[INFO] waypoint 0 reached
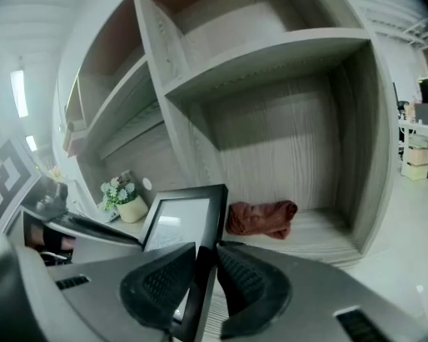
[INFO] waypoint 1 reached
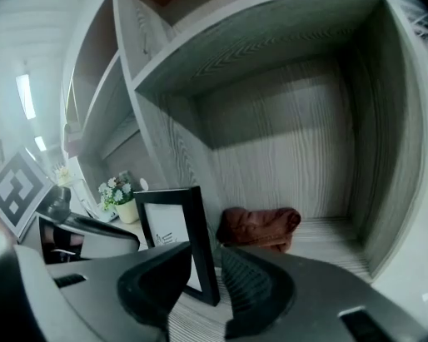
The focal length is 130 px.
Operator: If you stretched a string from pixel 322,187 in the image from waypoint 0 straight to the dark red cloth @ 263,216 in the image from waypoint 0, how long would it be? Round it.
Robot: 6 inches
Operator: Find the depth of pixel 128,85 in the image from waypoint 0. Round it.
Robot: 7 inches
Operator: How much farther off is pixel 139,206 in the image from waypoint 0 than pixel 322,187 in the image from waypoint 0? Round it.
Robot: 8 inches
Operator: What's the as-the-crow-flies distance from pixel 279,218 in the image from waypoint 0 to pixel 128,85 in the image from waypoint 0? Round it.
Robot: 14 inches
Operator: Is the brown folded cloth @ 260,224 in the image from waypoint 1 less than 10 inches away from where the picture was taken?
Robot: yes
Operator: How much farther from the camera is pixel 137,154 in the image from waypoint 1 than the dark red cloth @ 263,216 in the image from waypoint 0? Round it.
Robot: 5 inches
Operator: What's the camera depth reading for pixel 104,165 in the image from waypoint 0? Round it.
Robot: 20 inches
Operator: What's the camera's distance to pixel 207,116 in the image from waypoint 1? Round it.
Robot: 9 inches
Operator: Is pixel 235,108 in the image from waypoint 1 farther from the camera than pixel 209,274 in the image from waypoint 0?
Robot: yes
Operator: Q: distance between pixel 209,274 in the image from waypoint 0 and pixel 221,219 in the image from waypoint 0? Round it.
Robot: 2 inches
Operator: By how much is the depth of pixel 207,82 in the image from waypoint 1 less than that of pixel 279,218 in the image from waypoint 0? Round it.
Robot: 2 inches
